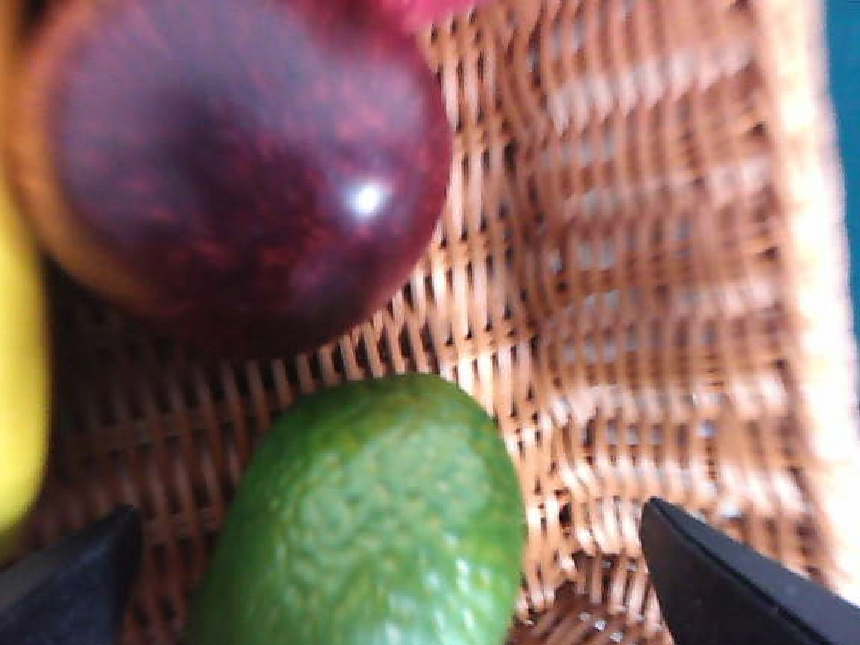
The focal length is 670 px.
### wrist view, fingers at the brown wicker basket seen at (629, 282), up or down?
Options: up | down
up

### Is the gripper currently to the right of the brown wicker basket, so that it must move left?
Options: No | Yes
No

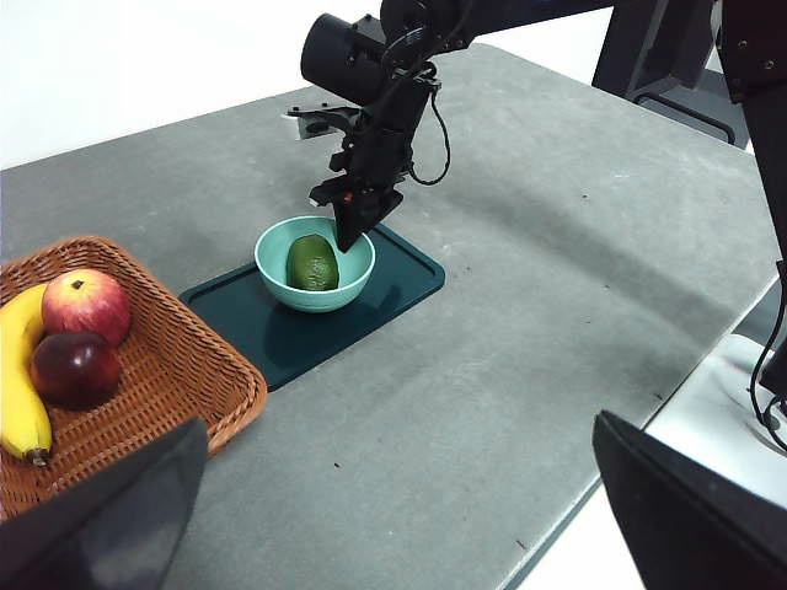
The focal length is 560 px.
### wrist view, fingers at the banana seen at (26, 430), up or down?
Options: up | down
down

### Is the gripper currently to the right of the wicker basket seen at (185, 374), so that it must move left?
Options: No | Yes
Yes

